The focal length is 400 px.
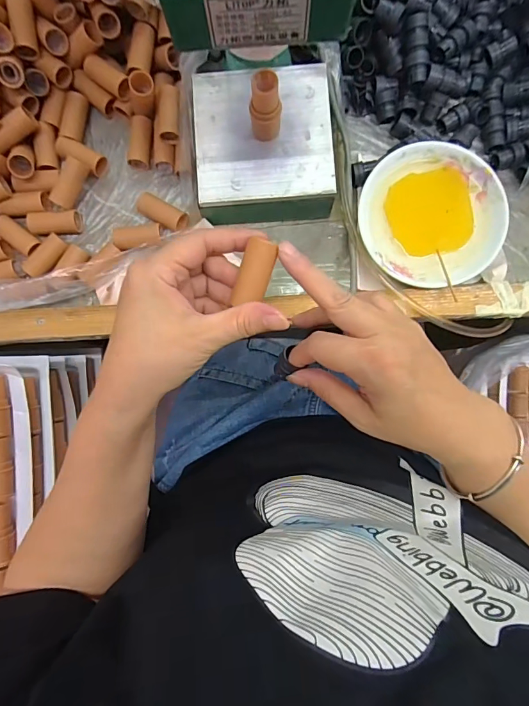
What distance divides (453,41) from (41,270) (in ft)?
1.441

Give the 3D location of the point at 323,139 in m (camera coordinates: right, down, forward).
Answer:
(0.052, -0.188, 0.353)

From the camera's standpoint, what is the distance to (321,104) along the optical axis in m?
0.355

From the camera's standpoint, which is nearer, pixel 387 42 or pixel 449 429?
pixel 449 429

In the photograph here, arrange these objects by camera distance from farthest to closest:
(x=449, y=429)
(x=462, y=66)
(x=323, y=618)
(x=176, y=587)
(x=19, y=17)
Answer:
(x=462, y=66) > (x=19, y=17) > (x=449, y=429) > (x=176, y=587) > (x=323, y=618)

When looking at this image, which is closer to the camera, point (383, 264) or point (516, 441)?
point (516, 441)

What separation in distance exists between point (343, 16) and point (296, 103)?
0.169m

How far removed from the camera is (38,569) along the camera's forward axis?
0.885 feet

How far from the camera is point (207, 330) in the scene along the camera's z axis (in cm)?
24.1

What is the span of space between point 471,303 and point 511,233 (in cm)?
9.3

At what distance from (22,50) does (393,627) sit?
1.663ft

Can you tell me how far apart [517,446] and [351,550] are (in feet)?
0.420

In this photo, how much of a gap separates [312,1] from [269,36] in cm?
2.7

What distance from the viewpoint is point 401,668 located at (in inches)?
6.58

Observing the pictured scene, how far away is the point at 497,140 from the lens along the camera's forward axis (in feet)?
1.267

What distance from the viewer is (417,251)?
379mm

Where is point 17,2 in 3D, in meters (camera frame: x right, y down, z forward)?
(-0.215, -0.305, 0.351)

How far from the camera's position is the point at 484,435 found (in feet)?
0.837

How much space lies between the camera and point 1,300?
368 millimetres

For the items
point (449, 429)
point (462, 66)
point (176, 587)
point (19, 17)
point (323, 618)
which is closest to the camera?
point (323, 618)

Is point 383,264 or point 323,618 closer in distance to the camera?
point 323,618

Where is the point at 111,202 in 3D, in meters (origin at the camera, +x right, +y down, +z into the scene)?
(-0.154, -0.151, 0.404)

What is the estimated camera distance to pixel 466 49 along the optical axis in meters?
0.379
